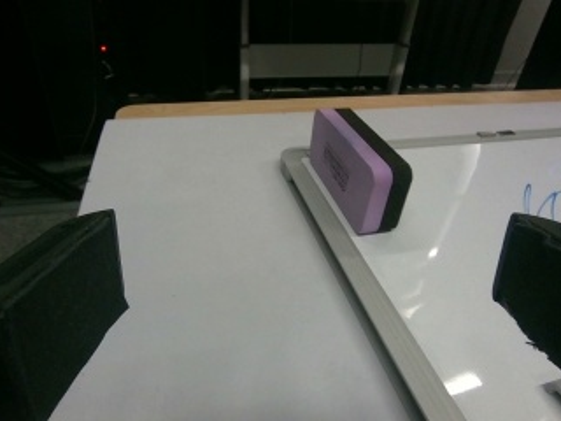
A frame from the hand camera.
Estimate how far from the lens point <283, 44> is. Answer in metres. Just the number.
1.73

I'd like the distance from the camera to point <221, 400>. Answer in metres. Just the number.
0.17

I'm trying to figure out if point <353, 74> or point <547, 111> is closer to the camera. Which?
point <547, 111>

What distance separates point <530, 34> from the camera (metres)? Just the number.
2.36

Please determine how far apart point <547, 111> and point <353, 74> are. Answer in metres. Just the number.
1.48

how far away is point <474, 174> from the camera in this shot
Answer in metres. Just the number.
0.34

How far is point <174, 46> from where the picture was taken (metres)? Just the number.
1.69

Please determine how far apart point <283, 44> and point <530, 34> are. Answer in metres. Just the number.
1.68

